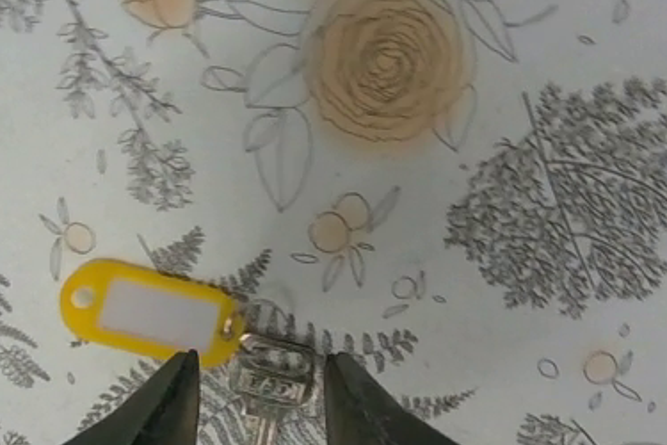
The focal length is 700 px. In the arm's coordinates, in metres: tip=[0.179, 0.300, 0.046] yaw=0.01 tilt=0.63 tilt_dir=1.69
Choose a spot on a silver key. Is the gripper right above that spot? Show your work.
Silver key: at (273, 372)
Going straight down, the gripper lands at: (276, 312)
Offset right in the picture ~ 0.000 m
Offset up in the picture ~ -0.017 m
Picture right, in the arm's axes = (cos(yaw), sin(yaw)) = (cos(0.01), sin(0.01)) = (1.000, 0.010)
Picture up, in the arm's axes = (-sin(yaw), cos(yaw)) = (-0.010, 1.000)
Move = offset right * picture right + offset up * picture up = 0.000 * (1.000, 0.010) + (-0.017) * (-0.010, 1.000) = (0.000, -0.017) m
New position = tip + move = (0.179, 0.300) + (0.000, -0.017) = (0.179, 0.283) m
Length of the move = sqrt(0.000**2 + (-0.017)**2) = 0.017 m
Lined up (within 0.02 m)? 0.017 < 0.02, so yes
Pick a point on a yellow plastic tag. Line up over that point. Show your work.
Yellow plastic tag: at (139, 310)
Going straight down, the gripper lands at: (276, 312)
Offset right in the picture ~ -0.036 m
Offset up in the picture ~ 0.001 m
Picture right, in the arm's axes = (cos(yaw), sin(yaw)) = (cos(0.01), sin(0.01)) = (1.000, 0.010)
Picture up, in the arm's axes = (-sin(yaw), cos(yaw)) = (-0.010, 1.000)
Move = offset right * picture right + offset up * picture up = -0.036 * (1.000, 0.010) + 0.001 * (-0.010, 1.000) = (-0.036, 0.001) m
New position = tip + move = (0.179, 0.300) + (-0.036, 0.001) = (0.143, 0.301) m
Length of the move = sqrt((-0.036)**2 + 0.001**2) = 0.036 m
Lined up to begin with (within 0.02 m)? 0.036 >= 0.02, so no
